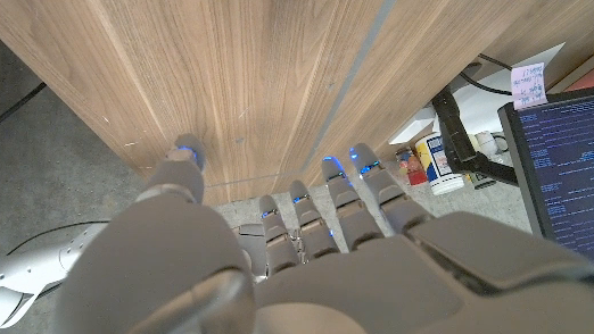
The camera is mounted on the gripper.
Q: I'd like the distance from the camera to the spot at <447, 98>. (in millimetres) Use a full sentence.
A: Along the camera's viewing axis, the spot at <447, 98> is 688 mm out.
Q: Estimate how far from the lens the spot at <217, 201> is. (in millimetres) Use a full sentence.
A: Looking through the camera, the spot at <217, 201> is about 954 mm away.
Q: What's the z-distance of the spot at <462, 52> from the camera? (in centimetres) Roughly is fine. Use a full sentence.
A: The camera is separated from the spot at <462, 52> by 52 cm.
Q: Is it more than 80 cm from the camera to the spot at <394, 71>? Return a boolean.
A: false
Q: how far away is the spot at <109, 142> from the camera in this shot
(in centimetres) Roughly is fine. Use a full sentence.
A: The distance from the camera to the spot at <109, 142> is 46 cm.
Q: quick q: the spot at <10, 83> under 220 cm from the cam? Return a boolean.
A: true
